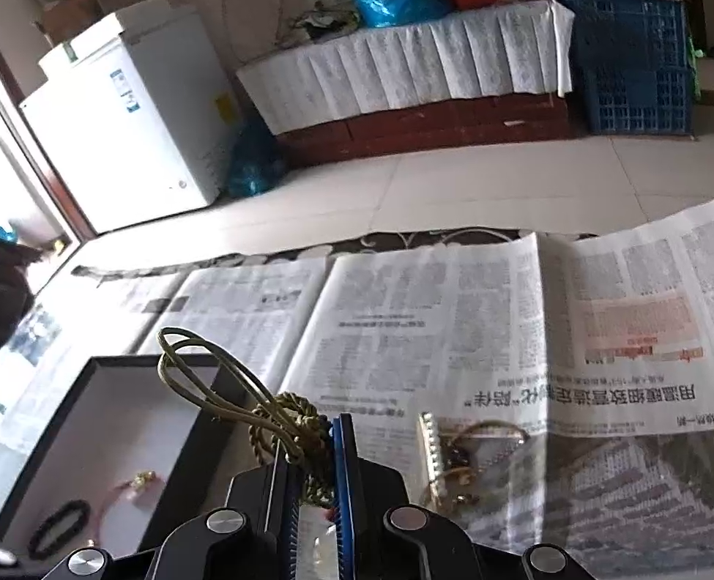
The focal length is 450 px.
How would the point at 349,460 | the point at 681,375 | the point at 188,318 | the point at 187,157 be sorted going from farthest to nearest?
the point at 187,157
the point at 188,318
the point at 681,375
the point at 349,460

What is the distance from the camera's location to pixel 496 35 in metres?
1.22

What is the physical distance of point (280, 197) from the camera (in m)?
1.68

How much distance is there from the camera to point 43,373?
45.1 centimetres

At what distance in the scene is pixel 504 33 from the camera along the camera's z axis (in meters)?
1.21

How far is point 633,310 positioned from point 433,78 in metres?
1.34

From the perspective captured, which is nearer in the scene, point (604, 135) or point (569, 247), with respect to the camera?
point (569, 247)

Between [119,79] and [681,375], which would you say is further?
[119,79]

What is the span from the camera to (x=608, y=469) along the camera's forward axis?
20.8cm

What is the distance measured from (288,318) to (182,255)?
1.33 m

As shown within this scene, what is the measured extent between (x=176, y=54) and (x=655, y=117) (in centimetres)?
183.8

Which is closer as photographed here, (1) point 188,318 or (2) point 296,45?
(1) point 188,318

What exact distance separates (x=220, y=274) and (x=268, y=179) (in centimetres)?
138.4

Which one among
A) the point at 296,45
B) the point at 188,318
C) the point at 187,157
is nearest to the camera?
the point at 188,318

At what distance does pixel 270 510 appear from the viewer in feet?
0.26

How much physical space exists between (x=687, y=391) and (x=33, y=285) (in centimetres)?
224.9

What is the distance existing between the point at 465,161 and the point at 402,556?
1.53 m

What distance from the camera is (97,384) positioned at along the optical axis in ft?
1.20

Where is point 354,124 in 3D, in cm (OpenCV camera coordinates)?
(-0.3, -62.1, 162.0)

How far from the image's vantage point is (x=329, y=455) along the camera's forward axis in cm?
11.5

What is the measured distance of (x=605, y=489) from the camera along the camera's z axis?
0.20m

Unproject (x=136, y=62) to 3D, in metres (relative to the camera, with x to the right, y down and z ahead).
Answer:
(-0.793, -0.867, 1.381)

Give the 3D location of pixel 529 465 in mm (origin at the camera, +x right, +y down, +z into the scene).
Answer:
(98, 95, 225)
